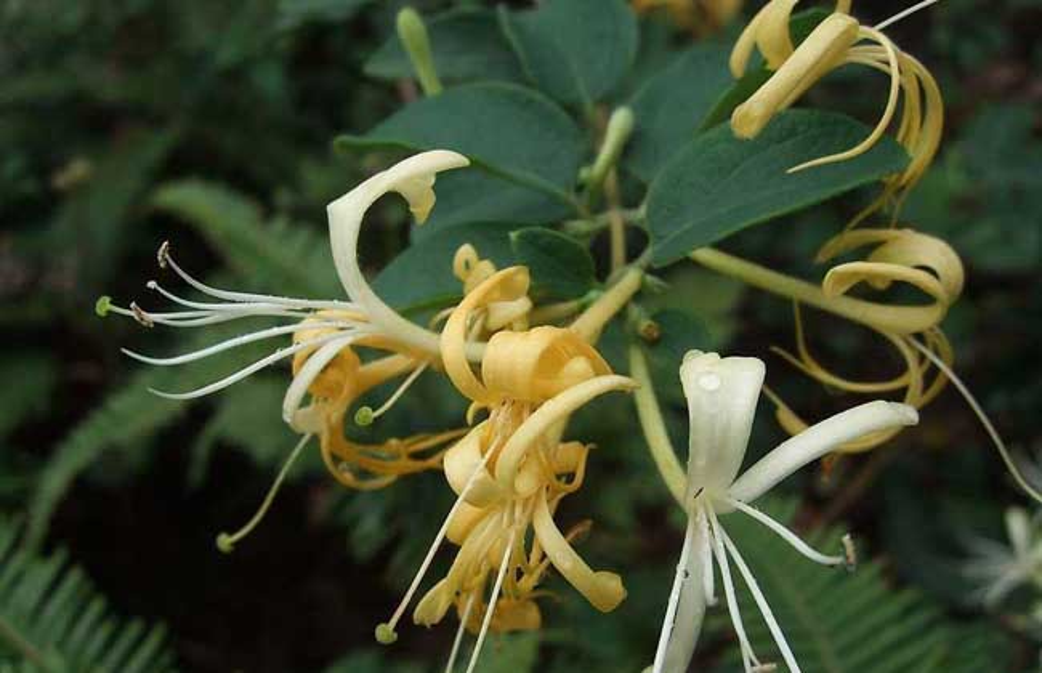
How much distance separates the camera from the stamen at (228, 343)? 25.9 cm from the camera.
What's nearer the camera in this picture, point (555, 55) or point (720, 213)? It's point (720, 213).
Quick one: depth of the green leaf at (757, 178)? 26.3 cm.
What is the distance between the camera and point (787, 167)? Maybe 26.2 cm.
Camera-to-point (720, 479) range? It's 23.5 cm away.
